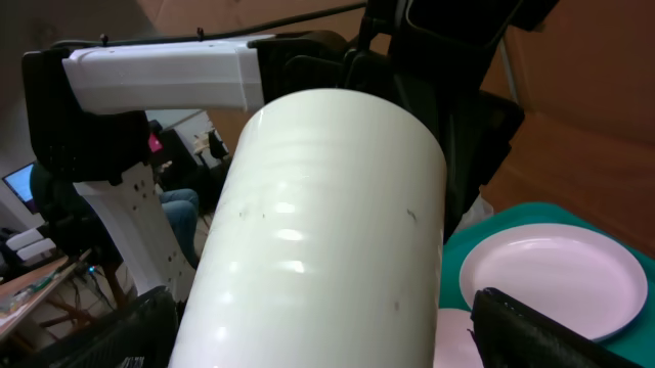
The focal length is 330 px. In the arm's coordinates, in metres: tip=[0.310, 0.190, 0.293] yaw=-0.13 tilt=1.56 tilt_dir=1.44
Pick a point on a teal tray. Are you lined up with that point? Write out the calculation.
Teal tray: at (630, 342)
Where the gripper would land if lowered vertically: (323, 304)
Offset right in the picture ≈ 0.190 m
Offset up in the picture ≈ 0.148 m (measured parallel to the ground, though from here the point appears below the landing spot)
Picture right, in the arm's axes = (cos(yaw), sin(yaw)) = (cos(-0.13), sin(-0.13)) = (0.992, -0.130)
Picture up, in the arm's axes = (-sin(yaw), cos(yaw)) = (0.130, 0.992)
Move = offset right × picture right + offset up × picture up = 0.190 × (0.992, -0.130) + 0.148 × (0.130, 0.992) = (0.208, 0.122) m
Target = tip + move = (0.310, 0.190) + (0.208, 0.122) = (0.518, 0.312) m
Distance to move = √(0.208² + 0.122²) = 0.241 m
Lined up (within 0.02 m)? 0.241 ≥ 0.02, so no
